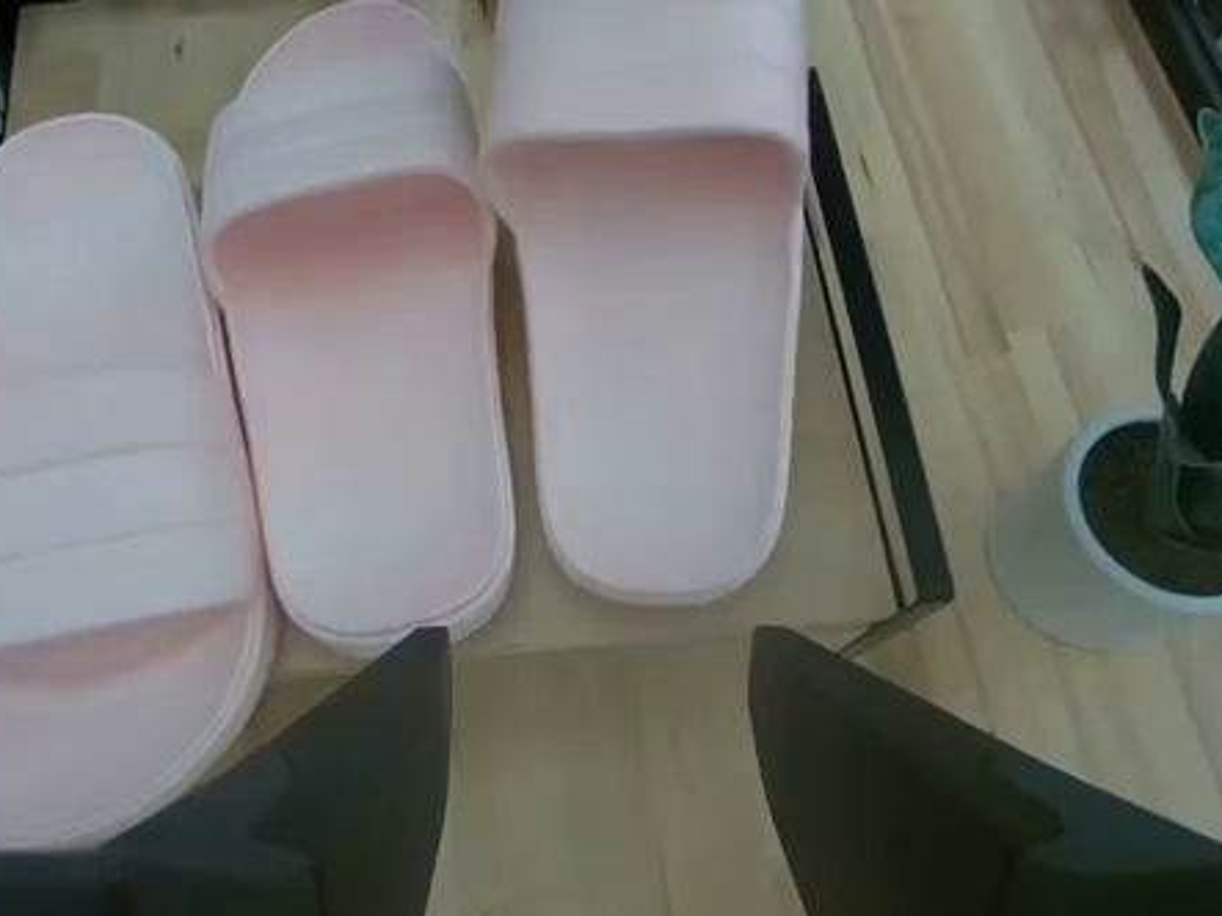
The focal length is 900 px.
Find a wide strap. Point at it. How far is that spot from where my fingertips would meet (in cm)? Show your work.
Where the fingertips would meet: at (614, 656), depth ≈ 10.9 cm
Wide strap: at (73, 500), depth ≈ 24.7 cm
Forward = object depth - fingertip depth = 24.7 - 10.9 = 13.8 cm
Right of the fingertips ≈ -13.6 cm
Down from the fingertips ≈ -1.9 cm
Distance = √(forward² + right² + down²) = √(13.8² + (-13.6)² + (-1.9)²) = 19.5 cm
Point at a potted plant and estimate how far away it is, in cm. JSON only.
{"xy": [1170, 539], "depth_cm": 36.3}
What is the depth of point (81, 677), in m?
0.257
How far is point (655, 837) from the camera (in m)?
0.405
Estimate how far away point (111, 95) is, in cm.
57.1
